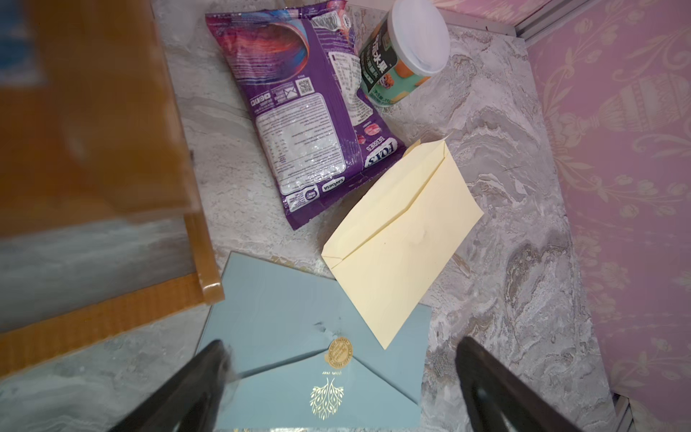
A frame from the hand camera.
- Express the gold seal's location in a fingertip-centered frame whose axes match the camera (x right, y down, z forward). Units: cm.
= (-0.3, 7.0, 12.3)
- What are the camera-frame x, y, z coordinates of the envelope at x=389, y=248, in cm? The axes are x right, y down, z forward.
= (5.0, 3.6, 25.7)
